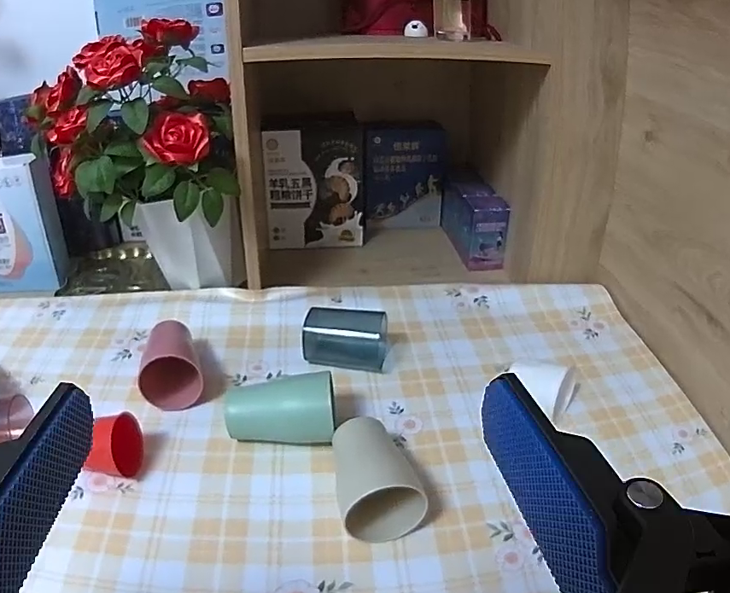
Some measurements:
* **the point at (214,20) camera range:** 0.801 m.
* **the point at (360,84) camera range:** 0.957 m.
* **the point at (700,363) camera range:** 0.556 m.
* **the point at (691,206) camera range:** 0.562 m.
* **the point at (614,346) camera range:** 0.675 m.
